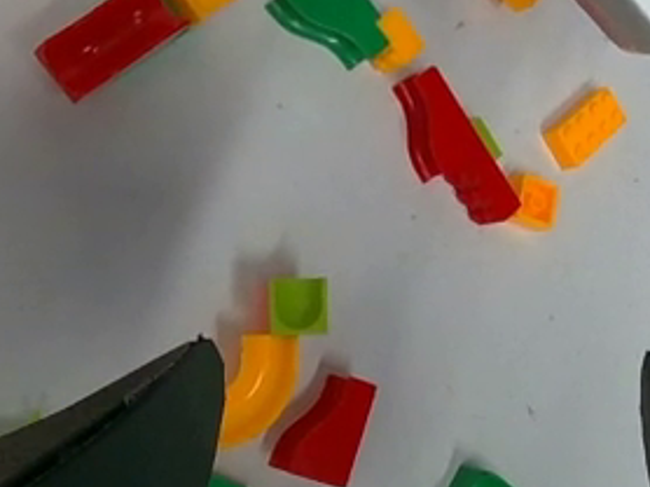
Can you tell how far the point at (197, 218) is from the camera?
270mm
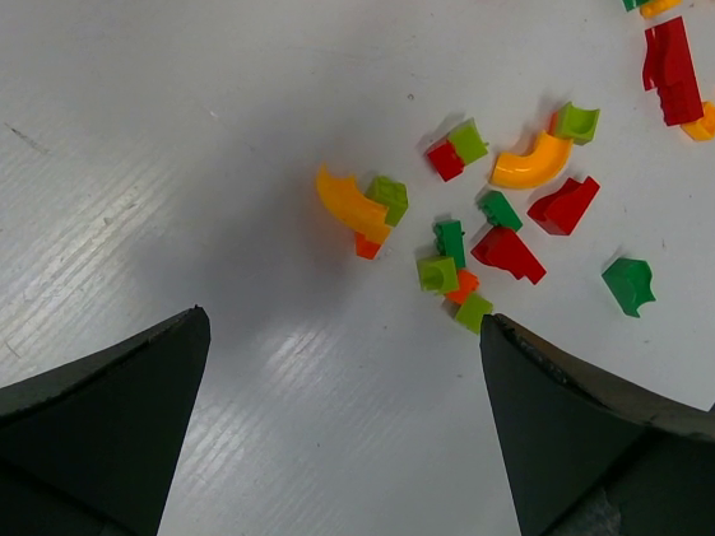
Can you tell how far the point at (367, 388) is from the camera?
245mm
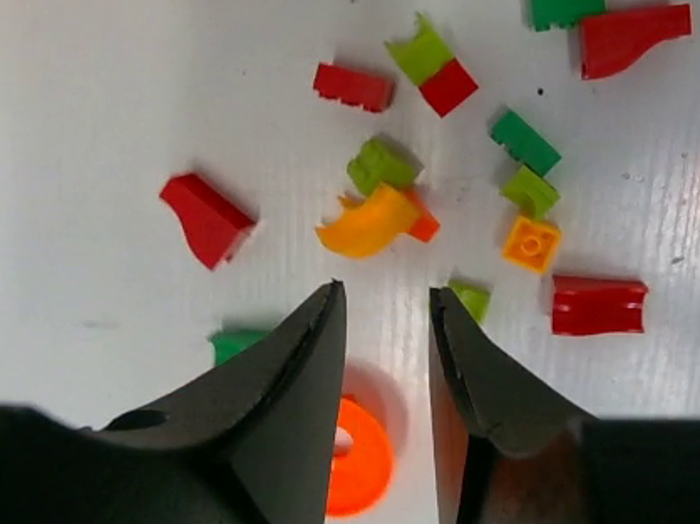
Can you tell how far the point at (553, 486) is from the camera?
38mm
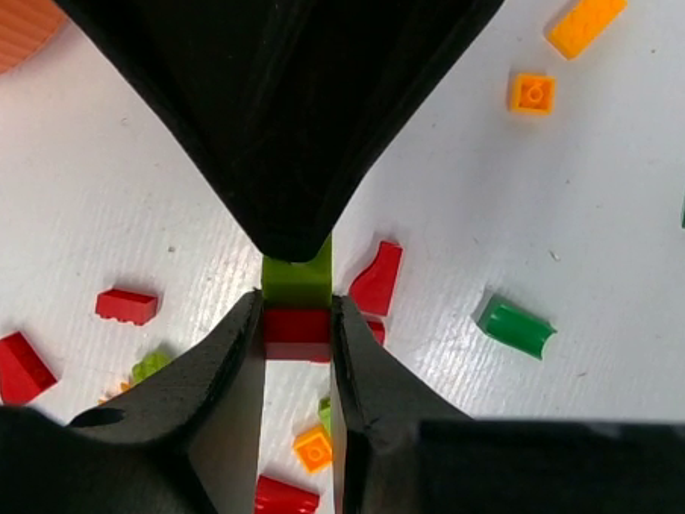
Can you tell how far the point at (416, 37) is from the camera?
89mm
